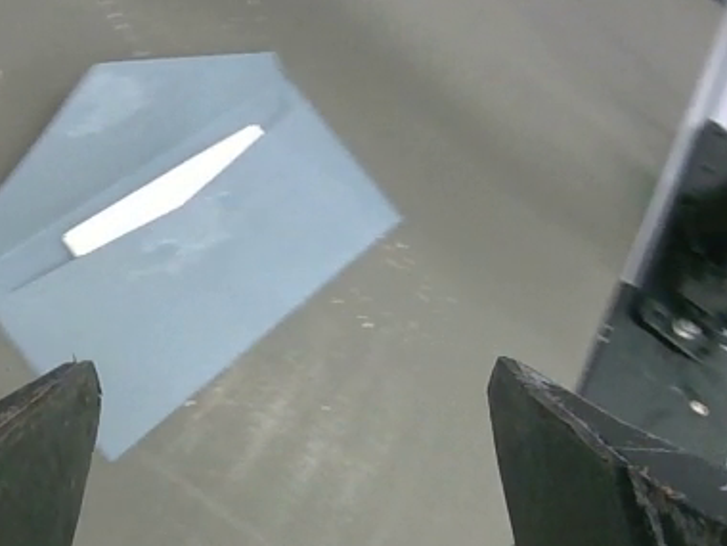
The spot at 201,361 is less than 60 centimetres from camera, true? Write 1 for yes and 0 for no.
1

